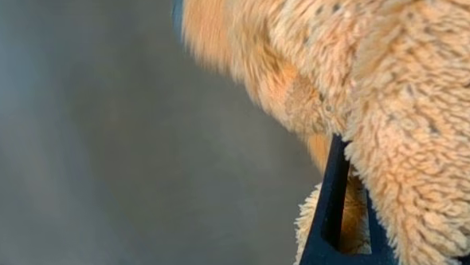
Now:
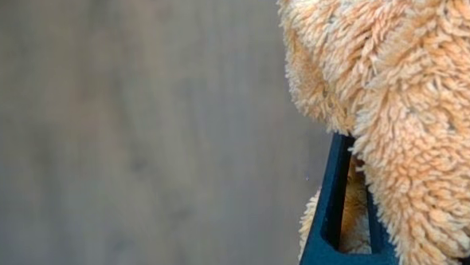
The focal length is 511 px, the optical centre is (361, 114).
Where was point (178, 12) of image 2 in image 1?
out of view
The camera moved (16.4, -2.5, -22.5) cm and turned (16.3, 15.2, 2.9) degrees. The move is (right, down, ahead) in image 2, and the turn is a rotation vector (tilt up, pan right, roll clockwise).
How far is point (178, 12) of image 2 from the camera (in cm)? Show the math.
In image 1: out of view, so can't triangulate
Depth by eye ≈ 32.6 cm
